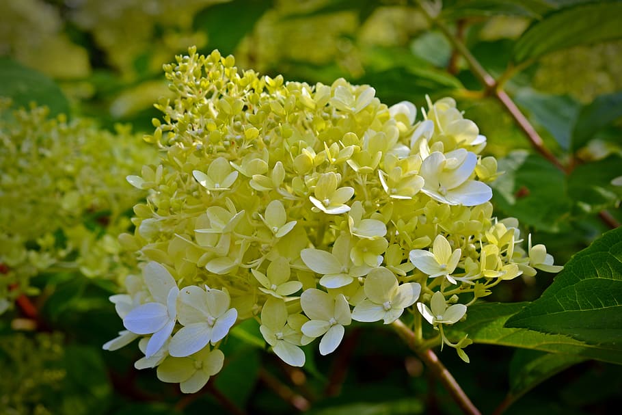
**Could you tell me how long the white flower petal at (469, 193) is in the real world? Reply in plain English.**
It measures roughly 1.8 centimetres.

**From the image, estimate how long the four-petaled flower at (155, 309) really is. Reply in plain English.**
Approximately 3.5 centimetres.

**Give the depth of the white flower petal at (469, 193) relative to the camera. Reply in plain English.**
The camera is 32.8 centimetres from the white flower petal at (469, 193).

